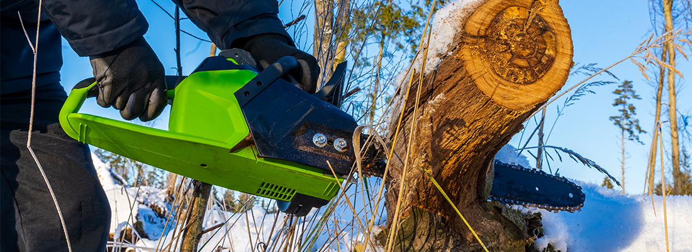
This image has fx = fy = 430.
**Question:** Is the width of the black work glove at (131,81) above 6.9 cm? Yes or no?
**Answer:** yes

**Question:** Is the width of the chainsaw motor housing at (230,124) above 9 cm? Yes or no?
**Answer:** yes

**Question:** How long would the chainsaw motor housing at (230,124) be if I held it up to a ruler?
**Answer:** 41.7 cm

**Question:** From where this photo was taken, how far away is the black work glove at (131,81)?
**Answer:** 60.9 cm

